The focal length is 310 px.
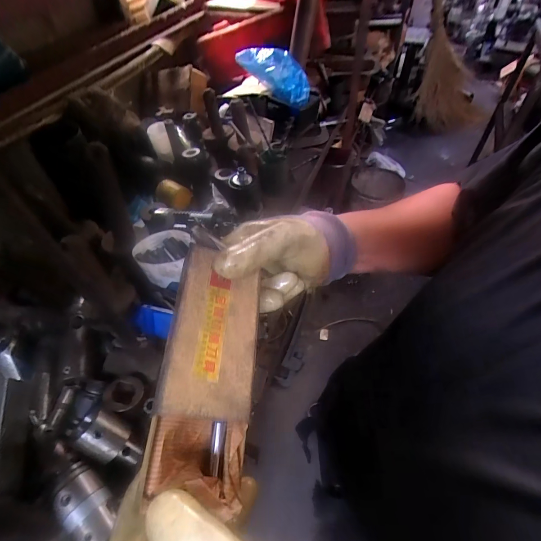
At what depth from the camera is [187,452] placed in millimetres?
199

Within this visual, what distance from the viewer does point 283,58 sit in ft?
2.93

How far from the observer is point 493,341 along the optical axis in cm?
21.1

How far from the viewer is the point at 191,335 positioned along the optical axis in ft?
0.71

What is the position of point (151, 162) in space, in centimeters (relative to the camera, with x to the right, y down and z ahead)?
(-33.5, -30.6, 89.0)

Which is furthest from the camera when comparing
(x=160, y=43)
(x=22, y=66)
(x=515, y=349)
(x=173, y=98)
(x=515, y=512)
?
(x=173, y=98)

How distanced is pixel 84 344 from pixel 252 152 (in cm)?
53.8

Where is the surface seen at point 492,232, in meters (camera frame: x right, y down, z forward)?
(0.174, -0.030, 0.247)

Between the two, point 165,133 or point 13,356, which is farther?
point 165,133

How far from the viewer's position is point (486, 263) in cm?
23.8

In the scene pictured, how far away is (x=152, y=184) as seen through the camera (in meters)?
0.88

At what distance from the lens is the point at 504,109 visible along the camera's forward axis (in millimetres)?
1880

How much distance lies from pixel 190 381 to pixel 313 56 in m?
1.42

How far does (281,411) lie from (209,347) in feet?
4.14

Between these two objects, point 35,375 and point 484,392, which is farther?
point 35,375

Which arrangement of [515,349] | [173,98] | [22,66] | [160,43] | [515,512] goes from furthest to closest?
[173,98]
[160,43]
[22,66]
[515,349]
[515,512]

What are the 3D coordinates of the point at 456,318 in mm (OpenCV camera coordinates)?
(144, 37, 245)

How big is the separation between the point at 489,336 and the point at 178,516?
0.22 metres

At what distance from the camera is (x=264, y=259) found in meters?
0.24

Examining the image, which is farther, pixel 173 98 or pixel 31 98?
pixel 173 98

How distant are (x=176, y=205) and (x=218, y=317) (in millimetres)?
723

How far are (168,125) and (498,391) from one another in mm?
888

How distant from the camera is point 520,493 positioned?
0.544 ft
